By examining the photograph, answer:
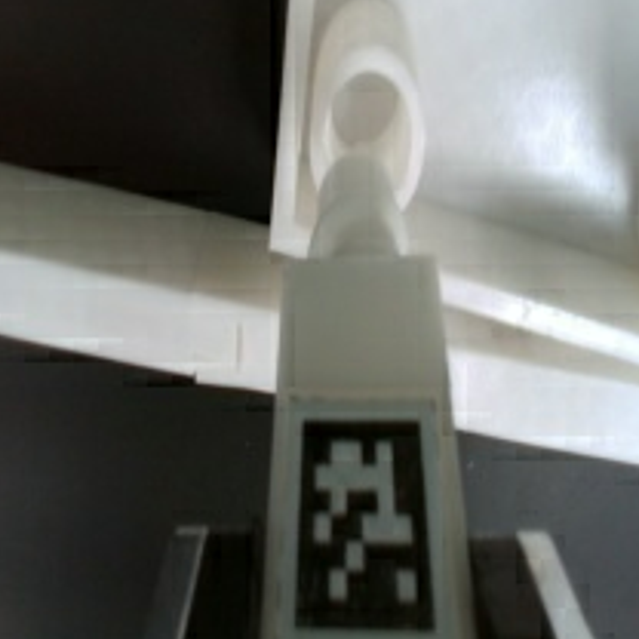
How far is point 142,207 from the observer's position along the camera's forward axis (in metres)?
0.177

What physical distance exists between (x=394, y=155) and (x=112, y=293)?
9.4 cm

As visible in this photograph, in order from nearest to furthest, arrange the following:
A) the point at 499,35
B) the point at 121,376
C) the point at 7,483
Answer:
the point at 499,35 < the point at 121,376 < the point at 7,483

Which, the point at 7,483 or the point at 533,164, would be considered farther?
the point at 7,483

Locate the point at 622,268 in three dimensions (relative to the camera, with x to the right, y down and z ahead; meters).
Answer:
(0.108, -0.010, 0.172)

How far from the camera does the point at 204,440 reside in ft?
0.730

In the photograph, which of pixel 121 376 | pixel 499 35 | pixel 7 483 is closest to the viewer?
pixel 499 35

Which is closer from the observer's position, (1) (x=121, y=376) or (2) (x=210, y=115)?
(2) (x=210, y=115)

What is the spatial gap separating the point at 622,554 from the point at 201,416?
20.4 cm

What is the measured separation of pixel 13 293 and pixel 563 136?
18.4 cm

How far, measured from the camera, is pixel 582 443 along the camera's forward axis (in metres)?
0.169

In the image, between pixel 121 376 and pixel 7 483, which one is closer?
pixel 121 376

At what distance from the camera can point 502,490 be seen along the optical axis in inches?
8.83

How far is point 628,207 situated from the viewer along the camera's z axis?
0.554 ft

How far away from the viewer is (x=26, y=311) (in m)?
0.162

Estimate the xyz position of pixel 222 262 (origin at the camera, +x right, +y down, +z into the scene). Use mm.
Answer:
(-33, -11, 167)

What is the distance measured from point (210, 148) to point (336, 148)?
0.167 ft

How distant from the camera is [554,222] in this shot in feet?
0.566

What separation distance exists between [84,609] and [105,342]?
0.150m

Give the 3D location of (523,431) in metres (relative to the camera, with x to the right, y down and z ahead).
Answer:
(0.071, 0.022, 0.168)

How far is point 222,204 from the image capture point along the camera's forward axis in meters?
0.180

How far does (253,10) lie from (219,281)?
1.99 inches

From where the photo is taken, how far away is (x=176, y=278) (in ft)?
0.526
